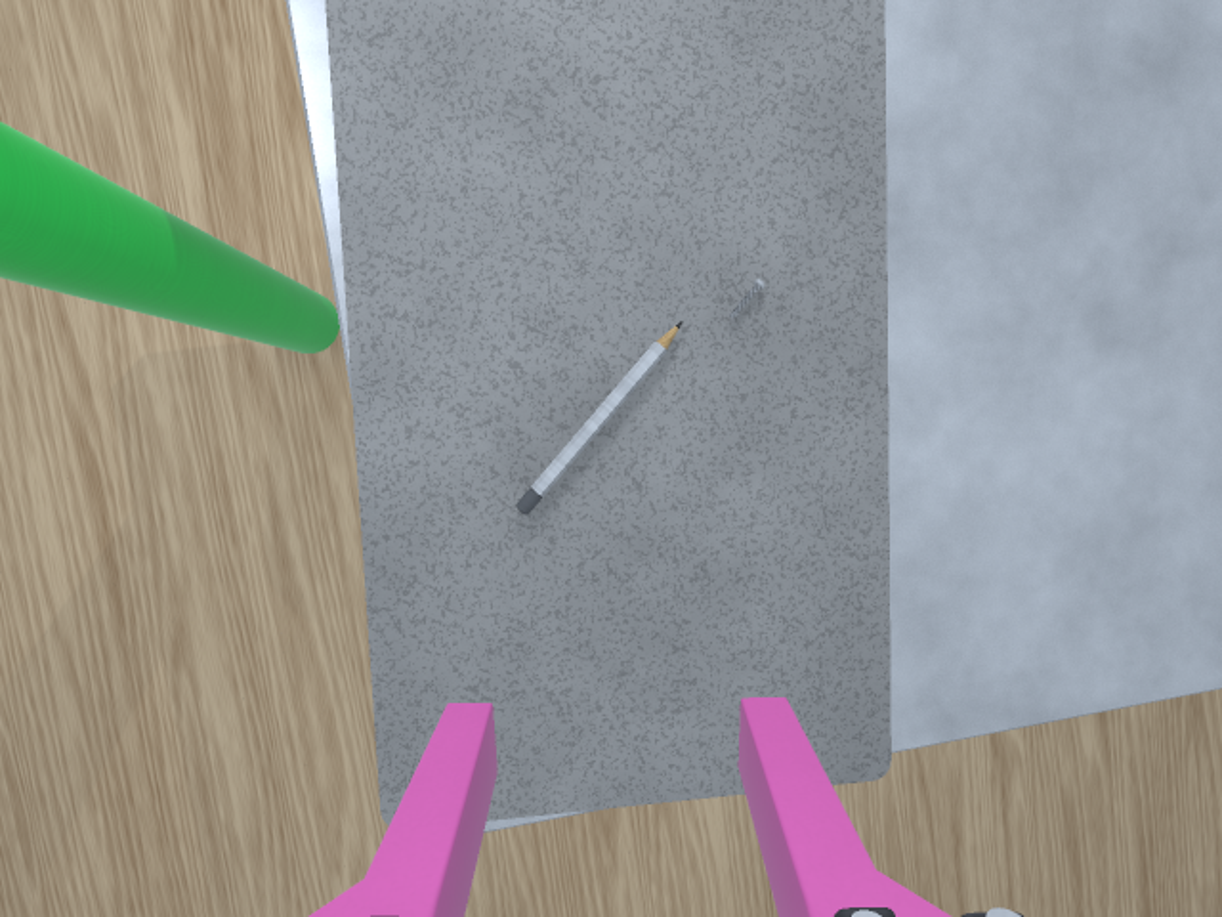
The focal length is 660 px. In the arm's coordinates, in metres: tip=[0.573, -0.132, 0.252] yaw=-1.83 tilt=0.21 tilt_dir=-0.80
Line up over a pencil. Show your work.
Pencil: at (596, 423)
Spot straight below the gripper: (567, 530)
Error right in the image ≈ 0.016 m
Error up in the image ≈ 0.053 m
Image right, in the arm's axes = (cos(yaw), sin(yaw)) = (cos(-1.83), sin(-1.83)) = (-0.256, -0.967)
Image up, in the arm's axes = (-sin(yaw), cos(yaw)) = (0.967, -0.256)
Move = error right × image right + error up × image up = 0.016 × (-0.256, -0.967) + 0.053 × (0.967, -0.256) = (0.047, -0.029) m
Target = tip + move = (0.573, -0.132) + (0.047, -0.029) = (0.620, -0.161) m
Distance to move = √(0.047² + (-0.029)²) = 0.055 m
Lined up already (within 0.02 m)? 0.055 ≥ 0.02, so no
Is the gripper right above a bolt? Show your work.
Bolt: at (751, 293)
Spot straight below the gripper: (567, 530)
Error right in the image ≈ 0.095 m
Error up in the image ≈ 0.115 m
Image right, in the arm's axes = (cos(yaw), sin(yaw)) = (cos(-1.83), sin(-1.83)) = (-0.256, -0.967)
Image up, in the arm's axes = (-sin(yaw), cos(yaw)) = (0.967, -0.256)
Move = error right × image right + error up × image up = 0.095 × (-0.256, -0.967) + 0.115 × (0.967, -0.256) = (0.087, -0.121) m
Target = tip + move = (0.573, -0.132) + (0.087, -0.121) = (0.660, -0.253) m
Distance to move = √(0.087² + (-0.121)²) = 0.149 m
Lined up (within 0.02 m)? 0.149 ≥ 0.02, so no
